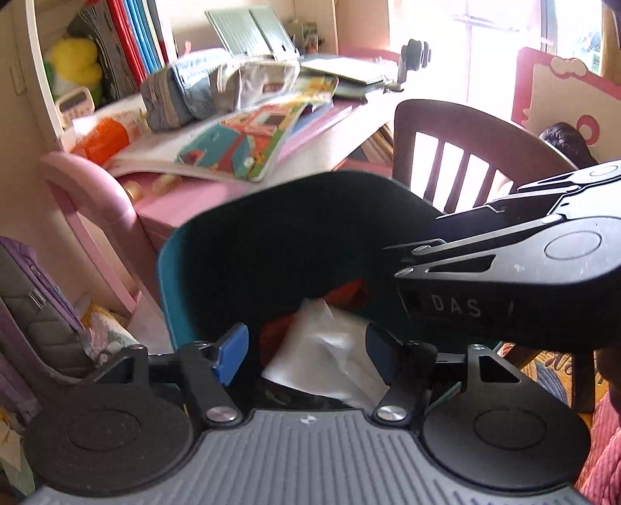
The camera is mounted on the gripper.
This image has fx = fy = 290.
which farther point (x=284, y=213) or point (x=362, y=146) - point (x=362, y=146)
which farther point (x=352, y=174) or point (x=274, y=343) - point (x=274, y=343)
which farther point (x=195, y=27) or point (x=435, y=317) - point (x=195, y=27)
viewer distance to point (x=383, y=456) - 1.8 inches
distance between point (x=383, y=456) and point (x=195, y=27) - 36.3 inches
3D distance between point (x=352, y=174) and point (x=362, y=146) - 45.6 inches
point (x=435, y=317) → point (x=274, y=343) length - 10.3 inches
